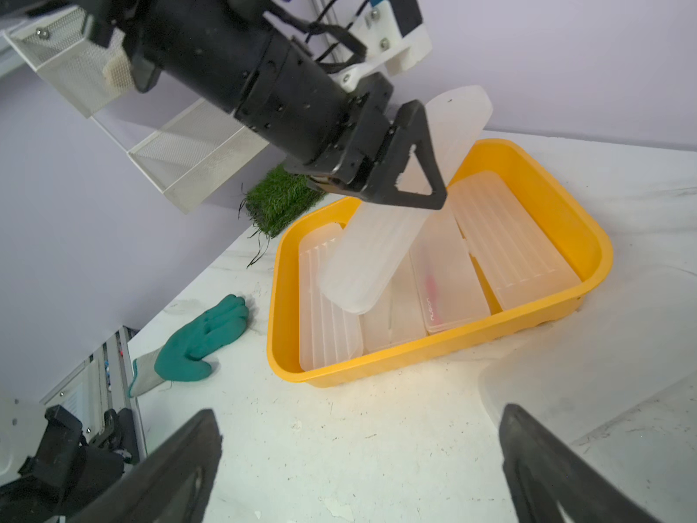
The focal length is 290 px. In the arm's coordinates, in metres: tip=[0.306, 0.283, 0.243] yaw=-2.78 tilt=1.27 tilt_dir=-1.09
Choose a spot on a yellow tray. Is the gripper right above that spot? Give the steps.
Yellow tray: pixel (570, 227)
Where the gripper would land: (453, 512)
Offset right in the image ≈ 0.171 m
Offset up in the image ≈ 0.200 m
Image right, in the arm's axes = (cos(yaw), sin(yaw)) = (cos(-2.78), sin(-2.78)) = (-0.935, -0.354)
Image up, in the arm's axes = (-sin(yaw), cos(yaw)) = (0.354, -0.935)
Move = offset right × image right + offset up × image up = 0.171 × (-0.935, -0.354) + 0.200 × (0.354, -0.935) = (-0.089, -0.248) m
Goal = tip + move = (0.306, 0.283) + (-0.089, -0.248) = (0.217, 0.035) m
Length of the move = √((-0.089)² + (-0.248)²) = 0.263 m
Lined up (within 0.02 m)? 0.263 ≥ 0.02, so no
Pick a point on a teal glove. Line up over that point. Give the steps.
Teal glove: pixel (218, 325)
Where the gripper would land: (453, 512)
Offset right in the image ≈ -0.316 m
Offset up in the image ≈ 0.224 m
Image right, in the arm's axes = (cos(yaw), sin(yaw)) = (cos(-2.78), sin(-2.78)) = (-0.935, -0.354)
Image up, in the arm's axes = (-sin(yaw), cos(yaw)) = (0.354, -0.935)
Move = offset right × image right + offset up × image up = -0.316 × (-0.935, -0.354) + 0.224 × (0.354, -0.935) = (0.375, -0.098) m
Goal = tip + move = (0.306, 0.283) + (0.375, -0.098) = (0.681, 0.185) m
Length of the move = √(0.375² + (-0.098)²) = 0.388 m
Lined up to begin with (within 0.02 m)? 0.388 ≥ 0.02, so no
